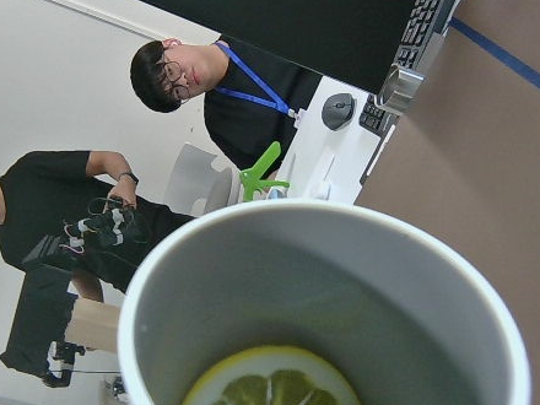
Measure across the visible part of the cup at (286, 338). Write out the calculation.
Actual size ≈ 9.1 cm
Endpoints: (118, 338), (520, 338)
Apparent size = 520 - 118 = 402 px
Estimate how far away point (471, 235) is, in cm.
48.0
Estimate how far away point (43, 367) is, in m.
1.68
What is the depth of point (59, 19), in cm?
248.4
